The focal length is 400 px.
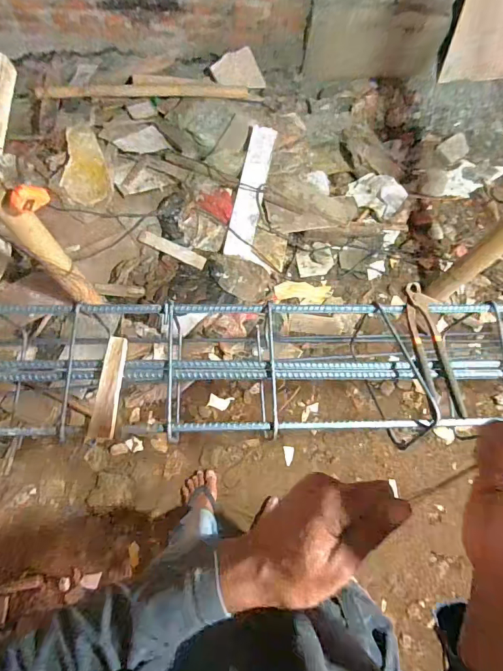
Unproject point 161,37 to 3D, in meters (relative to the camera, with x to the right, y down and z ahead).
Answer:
(-0.385, -1.275, 1.697)

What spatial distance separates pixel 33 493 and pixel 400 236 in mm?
1638

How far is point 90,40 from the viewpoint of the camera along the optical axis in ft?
5.579

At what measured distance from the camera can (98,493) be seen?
1.302m

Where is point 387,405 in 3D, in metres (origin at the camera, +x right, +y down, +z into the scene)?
(0.469, 0.239, 1.362)

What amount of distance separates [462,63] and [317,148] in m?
0.728

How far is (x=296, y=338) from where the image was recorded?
1.452 metres

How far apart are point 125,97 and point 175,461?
1514 mm

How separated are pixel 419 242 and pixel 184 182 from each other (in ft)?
3.133

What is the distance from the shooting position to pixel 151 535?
49.06 inches

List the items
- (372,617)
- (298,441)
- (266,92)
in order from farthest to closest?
(266,92) > (298,441) > (372,617)

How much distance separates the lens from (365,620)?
1.496 ft

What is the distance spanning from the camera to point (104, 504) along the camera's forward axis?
128.7cm

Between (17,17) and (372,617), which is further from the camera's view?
(17,17)

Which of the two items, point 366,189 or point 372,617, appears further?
point 366,189

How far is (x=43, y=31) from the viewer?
1.662 meters

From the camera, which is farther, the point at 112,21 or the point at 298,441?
the point at 112,21

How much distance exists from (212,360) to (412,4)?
1.638 m

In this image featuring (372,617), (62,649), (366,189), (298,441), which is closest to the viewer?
(62,649)

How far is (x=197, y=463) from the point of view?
4.427 ft

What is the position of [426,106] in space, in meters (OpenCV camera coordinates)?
(0.789, -1.031, 1.788)

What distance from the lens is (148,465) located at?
1.327 m

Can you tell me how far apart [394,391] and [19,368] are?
1347mm
